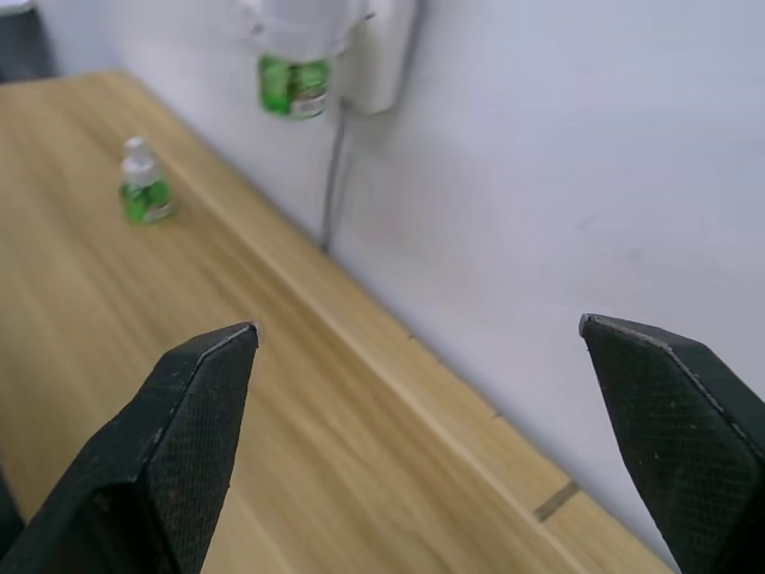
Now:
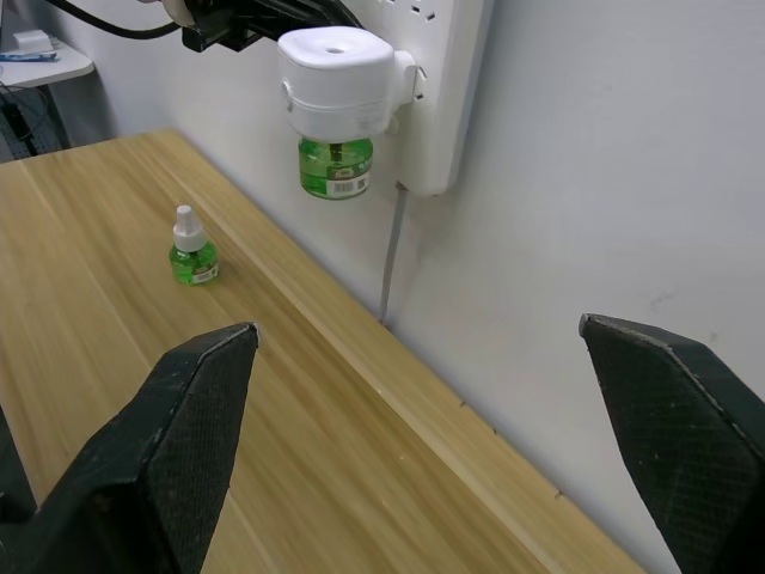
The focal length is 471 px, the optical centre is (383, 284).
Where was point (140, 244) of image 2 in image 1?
[87, 182]
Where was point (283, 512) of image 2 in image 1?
hidden
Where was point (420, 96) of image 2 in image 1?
[371, 15]
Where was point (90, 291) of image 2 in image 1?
[33, 226]
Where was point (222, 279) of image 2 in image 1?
[174, 216]
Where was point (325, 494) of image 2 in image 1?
[275, 416]
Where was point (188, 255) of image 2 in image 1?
[139, 191]
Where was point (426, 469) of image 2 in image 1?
[373, 393]
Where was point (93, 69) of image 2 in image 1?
[31, 8]
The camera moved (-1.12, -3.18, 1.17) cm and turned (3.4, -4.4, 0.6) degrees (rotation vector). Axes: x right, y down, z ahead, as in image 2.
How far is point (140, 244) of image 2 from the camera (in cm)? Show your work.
Same point in image 1: (87, 182)
Lens distortion: small
Corrected for the turn = (87, 182) rotated by (-3.4, 4.4, -0.6) degrees = (137, 217)
Disparity in y = 217 - 244 = -27 px
Pixels from centre = 217 - 284 = -67 px
Depth = (focal length × move down - pixels from centre × move ahead) / disparity = (471 × (-3.18) - (-67) × 1.17) / (-27) = (-1497.78 - (-78.39)) / (-27) = -1419.39 / (-27) = 52.6 cm
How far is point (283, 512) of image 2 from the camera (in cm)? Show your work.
Same point in image 1: hidden, so can't triangulate
Depth ≈ 32.8 cm
